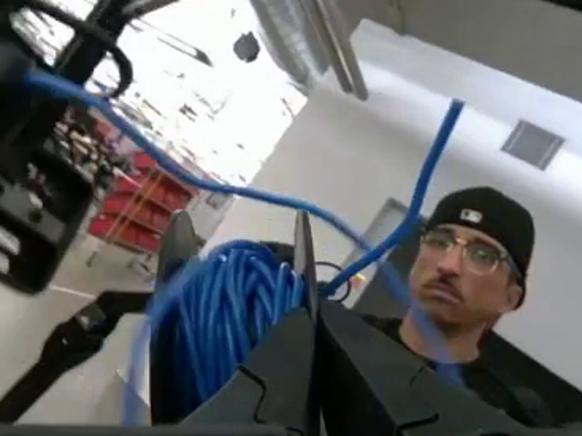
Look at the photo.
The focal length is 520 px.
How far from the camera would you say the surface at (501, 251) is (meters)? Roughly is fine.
approximately 0.76m
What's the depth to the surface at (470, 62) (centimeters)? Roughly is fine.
approximately 364cm
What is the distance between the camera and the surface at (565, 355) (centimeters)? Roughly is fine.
approximately 305cm
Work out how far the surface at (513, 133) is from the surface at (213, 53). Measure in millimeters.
approximately 2515mm
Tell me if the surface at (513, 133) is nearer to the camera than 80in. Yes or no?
no
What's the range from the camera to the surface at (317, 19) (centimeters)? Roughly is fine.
approximately 335cm
